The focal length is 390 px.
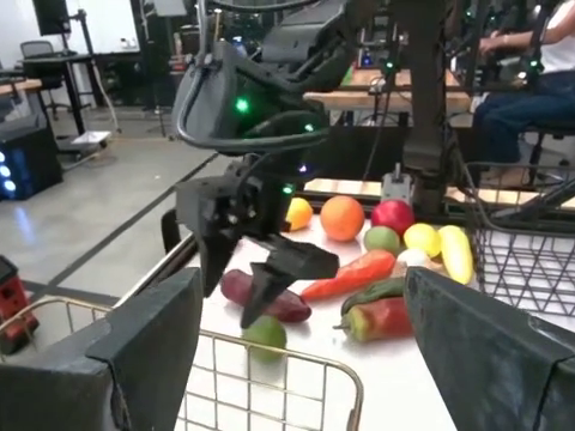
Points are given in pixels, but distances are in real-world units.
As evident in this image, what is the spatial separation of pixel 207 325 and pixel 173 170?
3.217 meters

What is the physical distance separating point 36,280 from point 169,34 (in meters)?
3.513

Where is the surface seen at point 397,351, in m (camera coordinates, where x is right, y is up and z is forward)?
(0.119, -0.149, 0.429)

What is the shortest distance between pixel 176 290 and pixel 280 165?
10.22 inches

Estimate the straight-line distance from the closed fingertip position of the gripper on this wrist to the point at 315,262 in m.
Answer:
0.205

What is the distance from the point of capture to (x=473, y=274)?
0.550m

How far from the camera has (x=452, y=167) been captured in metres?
0.653

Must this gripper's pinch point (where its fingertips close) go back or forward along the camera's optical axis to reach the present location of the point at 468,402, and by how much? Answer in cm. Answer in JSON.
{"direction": "back", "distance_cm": 3.0}

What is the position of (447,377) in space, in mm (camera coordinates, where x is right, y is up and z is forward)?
(35, -36, 87)

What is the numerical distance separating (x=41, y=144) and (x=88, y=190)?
542mm

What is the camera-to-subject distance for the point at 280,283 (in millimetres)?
352

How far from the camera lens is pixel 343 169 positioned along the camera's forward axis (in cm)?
190.3

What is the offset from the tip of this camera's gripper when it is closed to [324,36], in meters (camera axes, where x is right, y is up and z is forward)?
(0.026, 0.172, 0.220)

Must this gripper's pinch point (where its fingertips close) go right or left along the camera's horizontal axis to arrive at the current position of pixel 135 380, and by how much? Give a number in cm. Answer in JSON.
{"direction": "left", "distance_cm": 3.0}

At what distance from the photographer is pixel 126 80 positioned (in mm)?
4843

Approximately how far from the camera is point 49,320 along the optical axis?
67.38 inches

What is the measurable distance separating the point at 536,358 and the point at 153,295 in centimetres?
7.2

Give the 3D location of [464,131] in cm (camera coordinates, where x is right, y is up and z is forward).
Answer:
(78.1, 37.5, 176.0)

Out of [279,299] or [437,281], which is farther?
[279,299]

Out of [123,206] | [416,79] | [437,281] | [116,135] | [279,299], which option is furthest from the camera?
[116,135]

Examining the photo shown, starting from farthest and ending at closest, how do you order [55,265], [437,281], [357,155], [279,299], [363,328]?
[55,265] > [357,155] > [279,299] > [363,328] > [437,281]

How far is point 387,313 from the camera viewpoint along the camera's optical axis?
0.439 metres

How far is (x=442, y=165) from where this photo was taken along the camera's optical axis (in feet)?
2.093

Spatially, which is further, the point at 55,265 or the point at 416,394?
the point at 55,265

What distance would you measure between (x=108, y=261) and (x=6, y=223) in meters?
1.103

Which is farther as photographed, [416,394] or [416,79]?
[416,79]

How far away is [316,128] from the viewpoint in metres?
0.345
